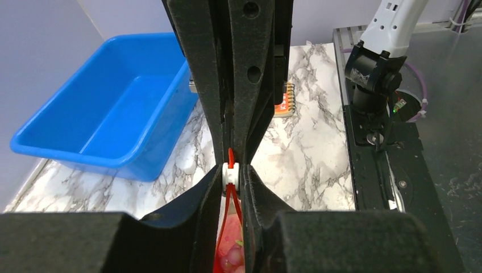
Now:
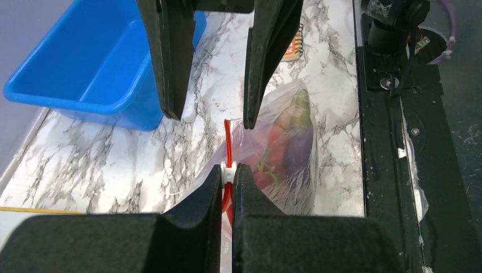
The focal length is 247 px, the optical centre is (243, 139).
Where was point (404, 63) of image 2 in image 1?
[387, 121]
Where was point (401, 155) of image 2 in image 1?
[391, 207]
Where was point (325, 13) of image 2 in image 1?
[313, 75]
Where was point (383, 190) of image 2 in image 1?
hidden
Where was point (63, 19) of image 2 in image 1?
[75, 77]
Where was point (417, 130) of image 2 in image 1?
[404, 183]
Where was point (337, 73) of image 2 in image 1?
[327, 128]
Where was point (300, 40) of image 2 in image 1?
[293, 98]
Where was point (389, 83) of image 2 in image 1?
[374, 139]
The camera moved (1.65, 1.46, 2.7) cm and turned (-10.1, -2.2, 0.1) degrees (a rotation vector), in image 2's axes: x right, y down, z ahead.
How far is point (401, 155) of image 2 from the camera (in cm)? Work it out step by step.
In image 1: (391, 207)
Lens distortion: small
Without the rotation = (391, 207) rotated by (10.1, 2.2, -0.1) degrees = (399, 163)
Shift in y = 163 - 155 = 8 px, too small to triangulate
Estimated depth: about 37.0 cm
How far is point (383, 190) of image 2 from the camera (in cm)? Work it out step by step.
In image 1: hidden, so can't triangulate
Estimated depth: about 35.3 cm
